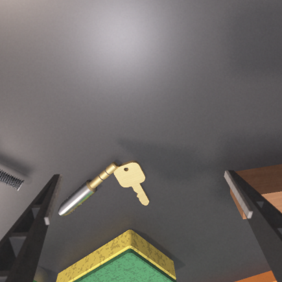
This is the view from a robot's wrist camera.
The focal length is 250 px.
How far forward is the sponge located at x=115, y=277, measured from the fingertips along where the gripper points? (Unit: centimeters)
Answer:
3.5 cm
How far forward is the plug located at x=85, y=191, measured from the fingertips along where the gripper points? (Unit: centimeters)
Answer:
5.1 cm
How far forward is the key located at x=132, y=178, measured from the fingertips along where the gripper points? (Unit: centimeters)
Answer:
5.8 cm
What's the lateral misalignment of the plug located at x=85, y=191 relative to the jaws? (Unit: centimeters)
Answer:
4.4 cm left
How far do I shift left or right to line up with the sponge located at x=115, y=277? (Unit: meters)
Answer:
0.022 m left
